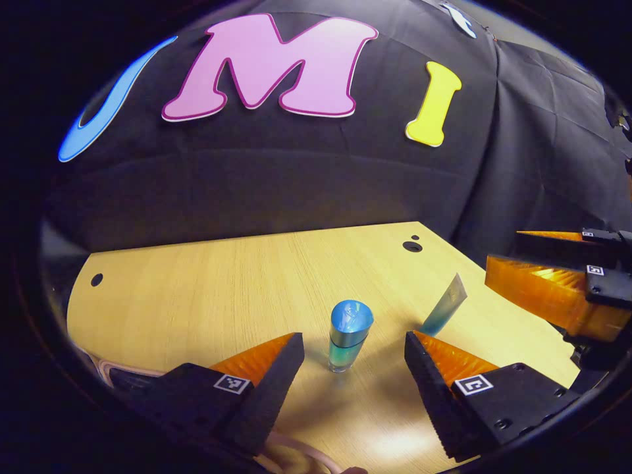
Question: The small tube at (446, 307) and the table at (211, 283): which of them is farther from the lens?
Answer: The table

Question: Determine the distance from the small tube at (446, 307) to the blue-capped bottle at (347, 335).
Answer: Approximately 164 mm

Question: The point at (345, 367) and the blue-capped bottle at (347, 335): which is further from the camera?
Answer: The point at (345, 367)

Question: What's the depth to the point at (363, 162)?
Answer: Approximately 447 mm

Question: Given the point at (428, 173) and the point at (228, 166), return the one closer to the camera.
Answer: The point at (228, 166)

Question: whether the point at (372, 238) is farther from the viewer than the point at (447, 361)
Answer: Yes

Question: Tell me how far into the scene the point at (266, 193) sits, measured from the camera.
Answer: Approximately 441 mm

